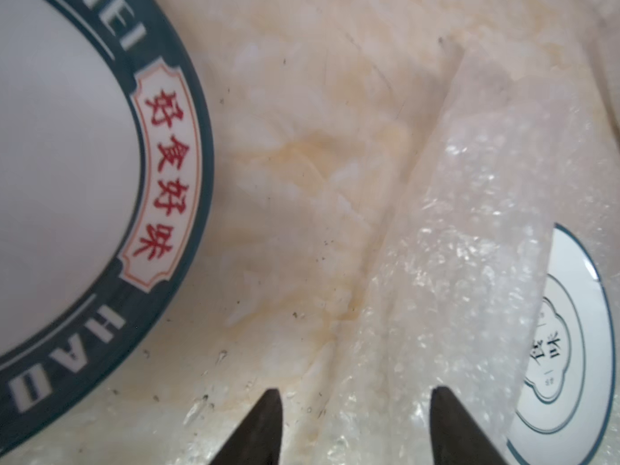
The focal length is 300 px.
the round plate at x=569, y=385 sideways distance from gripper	Right 19 cm
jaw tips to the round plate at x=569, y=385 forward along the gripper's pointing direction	12 cm
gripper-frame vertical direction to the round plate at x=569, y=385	Down
